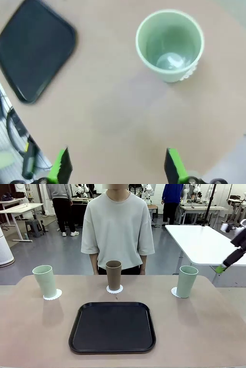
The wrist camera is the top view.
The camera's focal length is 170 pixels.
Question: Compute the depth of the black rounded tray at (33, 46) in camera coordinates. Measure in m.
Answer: around 0.474m

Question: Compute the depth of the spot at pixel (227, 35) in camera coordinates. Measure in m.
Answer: around 0.330m

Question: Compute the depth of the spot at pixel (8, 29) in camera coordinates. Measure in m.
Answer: around 0.523m

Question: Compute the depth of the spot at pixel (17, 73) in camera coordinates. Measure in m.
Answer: around 0.485m

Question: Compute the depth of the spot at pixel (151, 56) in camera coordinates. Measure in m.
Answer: around 0.309m

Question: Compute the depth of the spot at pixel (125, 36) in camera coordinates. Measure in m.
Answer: around 0.396m

